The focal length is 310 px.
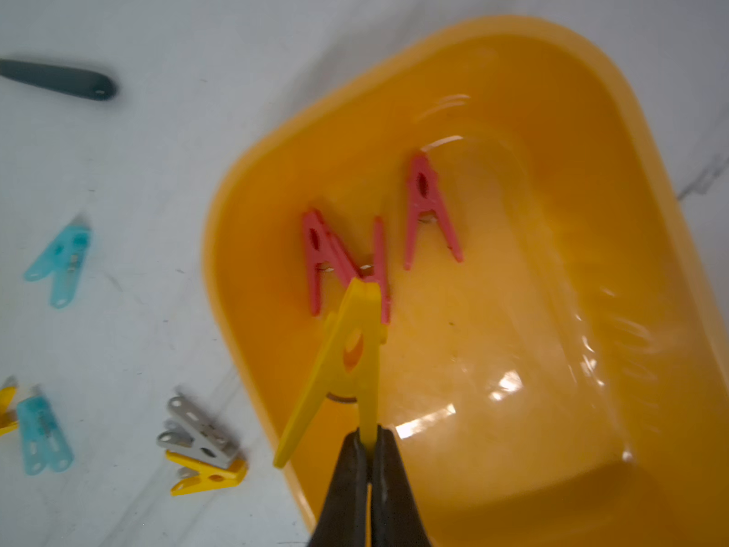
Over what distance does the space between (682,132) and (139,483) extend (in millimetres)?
394

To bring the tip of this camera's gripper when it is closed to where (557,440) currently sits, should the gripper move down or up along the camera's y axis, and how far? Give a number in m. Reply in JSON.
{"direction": "down", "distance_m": 0.037}

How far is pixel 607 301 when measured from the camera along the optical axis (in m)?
0.147

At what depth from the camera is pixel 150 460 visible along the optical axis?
0.228 metres

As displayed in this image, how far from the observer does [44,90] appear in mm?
213

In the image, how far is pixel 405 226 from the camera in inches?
6.67

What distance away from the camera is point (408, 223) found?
0.167 meters

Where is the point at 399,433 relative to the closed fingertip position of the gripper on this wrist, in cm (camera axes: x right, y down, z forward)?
(1.8, 4.0, 9.0)

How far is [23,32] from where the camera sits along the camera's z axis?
21.2cm

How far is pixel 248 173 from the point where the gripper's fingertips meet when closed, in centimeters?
10.5

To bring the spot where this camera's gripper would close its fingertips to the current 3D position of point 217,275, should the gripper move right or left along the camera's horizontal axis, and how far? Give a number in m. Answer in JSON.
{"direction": "left", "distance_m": 0.066}

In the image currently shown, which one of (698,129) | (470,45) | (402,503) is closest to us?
(402,503)

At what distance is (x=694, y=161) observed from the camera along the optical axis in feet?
0.472

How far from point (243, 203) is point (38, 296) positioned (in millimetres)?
217

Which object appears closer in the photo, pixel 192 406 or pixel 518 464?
pixel 518 464

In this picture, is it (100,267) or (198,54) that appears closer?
(198,54)

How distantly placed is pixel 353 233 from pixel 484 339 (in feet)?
0.303

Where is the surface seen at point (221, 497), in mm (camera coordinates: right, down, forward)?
(-102, 149, 220)

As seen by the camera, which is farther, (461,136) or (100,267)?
(100,267)

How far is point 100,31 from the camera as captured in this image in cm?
20.0

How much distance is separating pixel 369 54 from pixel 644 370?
204mm

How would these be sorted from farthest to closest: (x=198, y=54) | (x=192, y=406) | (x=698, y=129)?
(x=192, y=406)
(x=198, y=54)
(x=698, y=129)

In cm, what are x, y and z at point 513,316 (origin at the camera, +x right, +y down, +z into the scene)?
(8.2, 2.2, 16.6)

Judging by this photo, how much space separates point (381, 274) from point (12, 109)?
0.281 m

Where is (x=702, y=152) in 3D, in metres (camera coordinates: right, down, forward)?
(0.163, -0.054, 0.143)

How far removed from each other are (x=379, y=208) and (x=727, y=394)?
6.22 inches

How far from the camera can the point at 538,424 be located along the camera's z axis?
170 millimetres
